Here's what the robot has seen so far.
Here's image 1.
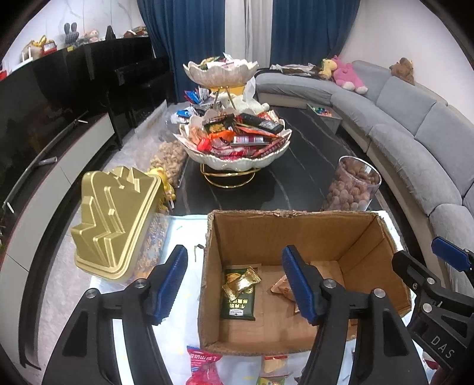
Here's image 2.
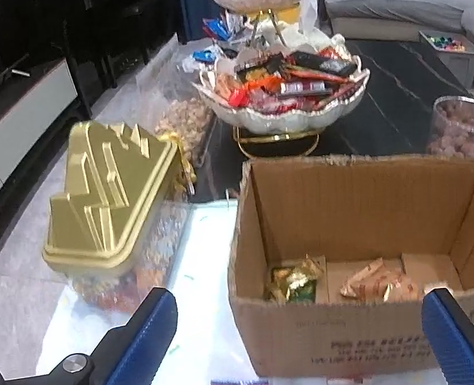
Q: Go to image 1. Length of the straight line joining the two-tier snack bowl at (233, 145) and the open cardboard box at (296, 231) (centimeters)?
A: 23.6
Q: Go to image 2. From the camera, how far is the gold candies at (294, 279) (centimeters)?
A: 35.5
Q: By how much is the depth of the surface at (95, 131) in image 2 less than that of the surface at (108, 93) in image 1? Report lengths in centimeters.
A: 68.3
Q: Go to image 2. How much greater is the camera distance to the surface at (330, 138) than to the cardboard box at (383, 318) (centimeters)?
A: 39.0
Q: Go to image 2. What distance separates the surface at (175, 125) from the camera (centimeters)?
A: 65.0
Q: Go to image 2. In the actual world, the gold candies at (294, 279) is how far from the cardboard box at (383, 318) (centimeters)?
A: 15.5
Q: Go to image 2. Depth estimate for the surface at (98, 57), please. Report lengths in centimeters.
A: 190.4
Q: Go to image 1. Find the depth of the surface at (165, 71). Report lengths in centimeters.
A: 177.5
